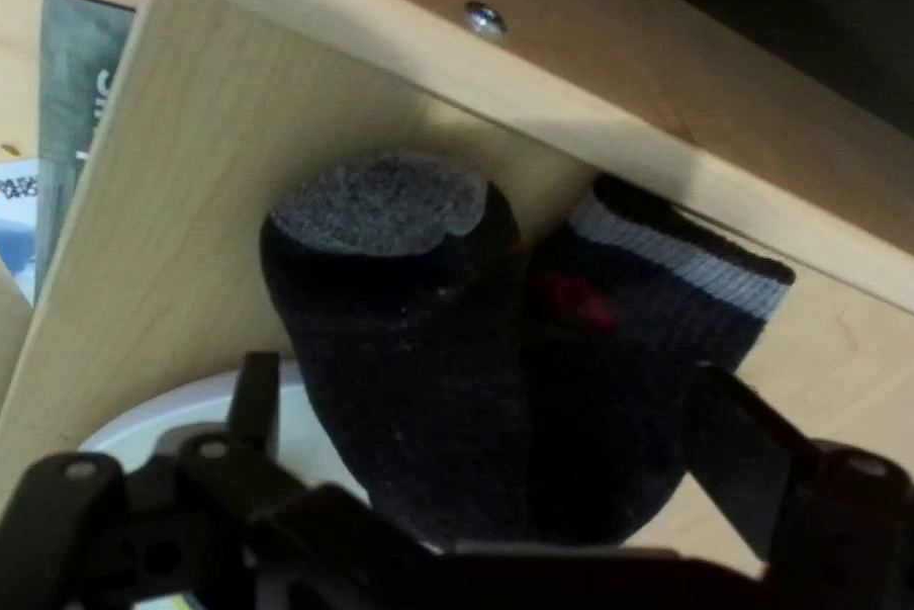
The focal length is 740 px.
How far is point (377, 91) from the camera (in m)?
0.200
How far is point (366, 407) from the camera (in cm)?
23.9
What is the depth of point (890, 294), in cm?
27.9
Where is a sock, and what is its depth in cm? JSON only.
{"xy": [654, 297], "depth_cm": 23.7}
